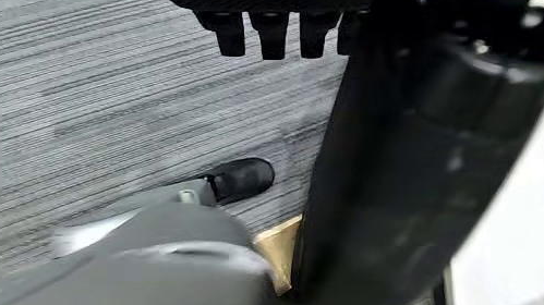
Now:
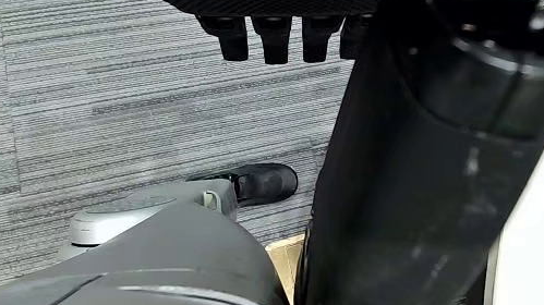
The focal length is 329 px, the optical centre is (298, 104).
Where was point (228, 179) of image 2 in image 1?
[204, 179]
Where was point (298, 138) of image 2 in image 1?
[268, 130]
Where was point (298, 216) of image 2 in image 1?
[279, 205]
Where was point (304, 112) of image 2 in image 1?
[271, 104]
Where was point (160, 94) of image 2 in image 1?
[122, 106]
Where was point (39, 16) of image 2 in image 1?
out of view
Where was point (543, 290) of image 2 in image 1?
[490, 238]
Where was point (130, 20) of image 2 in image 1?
[78, 35]
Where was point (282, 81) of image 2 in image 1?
[245, 76]
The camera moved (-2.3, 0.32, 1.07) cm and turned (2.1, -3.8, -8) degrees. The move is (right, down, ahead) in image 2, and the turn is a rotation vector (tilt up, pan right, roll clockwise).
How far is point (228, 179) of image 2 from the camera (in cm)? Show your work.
In image 1: (204, 179)
Lens distortion: small
Without the rotation = (204, 179) rotated by (-2.1, 3.8, 8) degrees = (216, 178)
Disparity in x = 216 − 228 = -12 px
Pixels from centre = 216 − 298 = -82 px
Depth = (focal length × move right − pixels from centre × move ahead) / disparity = (329 × (-2.3) − (-82) × 1.07) / (-12) = (-756.7 − (-87.74)) / (-12) = -668.96 / (-12) = 55.7 cm
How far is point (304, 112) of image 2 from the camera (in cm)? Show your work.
In image 1: (271, 104)
Lens distortion: small
Without the rotation = (271, 104) rotated by (-2.1, 3.8, 8) degrees = (292, 114)
Disparity in x = 292 − 304 = -12 px
Pixels from centre = 292 − 298 = -6 px
Depth = (focal length × move right − pixels from centre × move ahead) / disparity = (329 × (-2.3) − (-6) × 1.07) / (-12) = (-756.7 − (-6.42)) / (-12) = -750.28 / (-12) = 62.5 cm
